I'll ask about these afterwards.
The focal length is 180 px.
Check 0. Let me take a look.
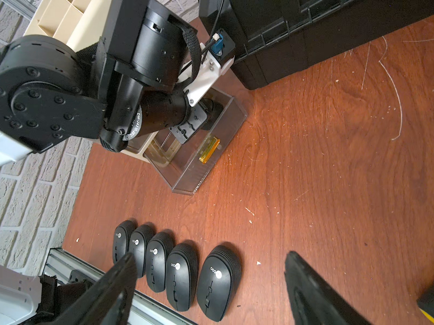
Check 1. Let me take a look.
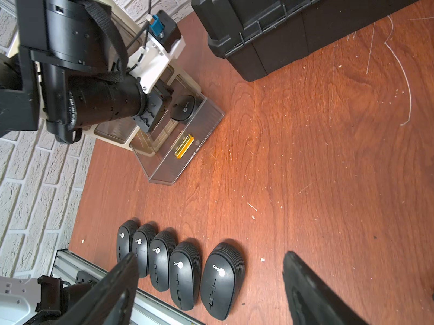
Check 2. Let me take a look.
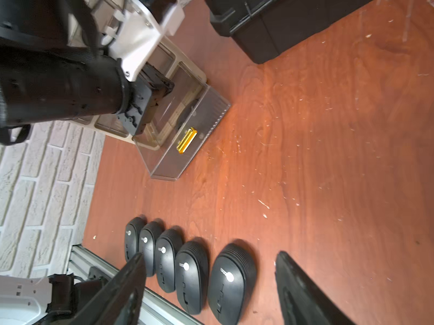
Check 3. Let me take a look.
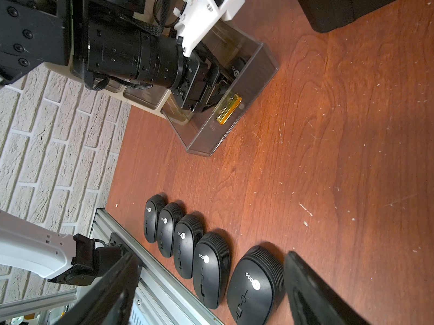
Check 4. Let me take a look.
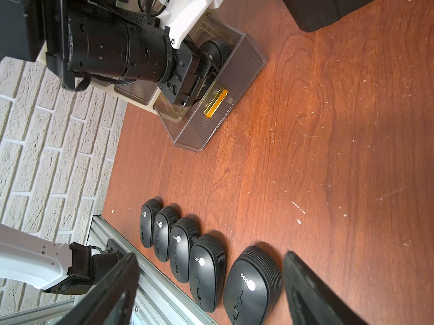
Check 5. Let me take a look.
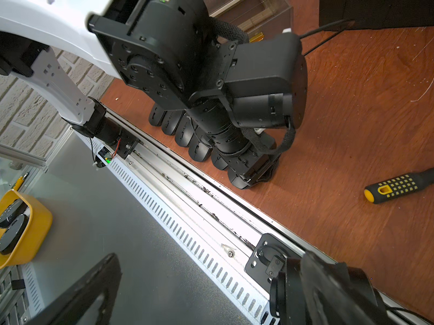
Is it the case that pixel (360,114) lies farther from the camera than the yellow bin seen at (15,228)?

no

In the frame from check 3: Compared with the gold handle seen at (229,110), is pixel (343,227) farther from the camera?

no

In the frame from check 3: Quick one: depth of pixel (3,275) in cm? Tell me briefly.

The depth of pixel (3,275) is 53.7 cm.

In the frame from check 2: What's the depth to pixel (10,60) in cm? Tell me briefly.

From the lens, pixel (10,60) is about 12.0 cm away.

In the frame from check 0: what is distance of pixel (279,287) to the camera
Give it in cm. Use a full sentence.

Relative to the camera, pixel (279,287) sits at a depth of 25.6 cm.

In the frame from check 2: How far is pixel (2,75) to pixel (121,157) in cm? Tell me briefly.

The Euclidean distance from pixel (2,75) to pixel (121,157) measures 47.6 cm.

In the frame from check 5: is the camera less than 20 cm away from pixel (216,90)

yes

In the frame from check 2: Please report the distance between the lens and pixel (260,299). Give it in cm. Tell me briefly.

The scene depth at pixel (260,299) is 24.1 cm.

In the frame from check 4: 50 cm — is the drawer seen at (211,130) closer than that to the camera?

yes

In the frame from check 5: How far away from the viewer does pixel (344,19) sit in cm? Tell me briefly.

From the lens, pixel (344,19) is about 36.2 cm away.

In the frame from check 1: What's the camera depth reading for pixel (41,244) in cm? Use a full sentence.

The estimated depth of pixel (41,244) from the camera is 60.7 cm.

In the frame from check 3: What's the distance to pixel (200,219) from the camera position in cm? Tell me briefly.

Pixel (200,219) has a depth from the camera of 32.6 cm.

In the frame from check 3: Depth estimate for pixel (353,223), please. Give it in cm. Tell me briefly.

The z-distance from the camera to pixel (353,223) is 19.1 cm.

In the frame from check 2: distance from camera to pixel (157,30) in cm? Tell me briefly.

In camera coordinates, pixel (157,30) has a depth of 17.6 cm.

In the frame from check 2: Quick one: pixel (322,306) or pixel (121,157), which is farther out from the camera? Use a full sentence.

Of pixel (121,157) and pixel (322,306), the one sitting further away is pixel (121,157).

